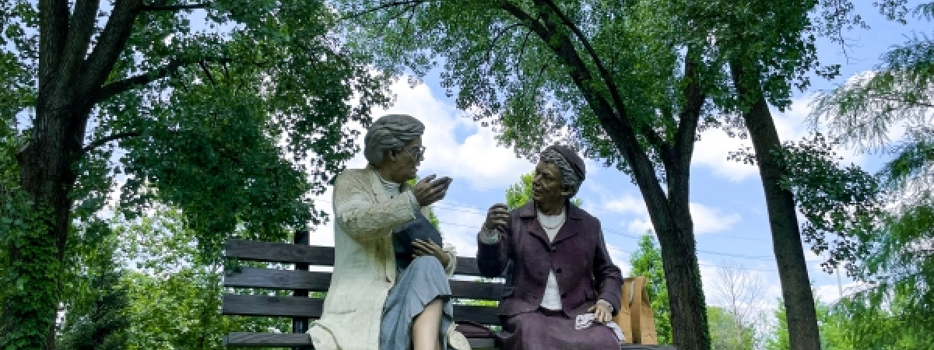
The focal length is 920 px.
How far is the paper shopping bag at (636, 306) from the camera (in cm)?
514.8
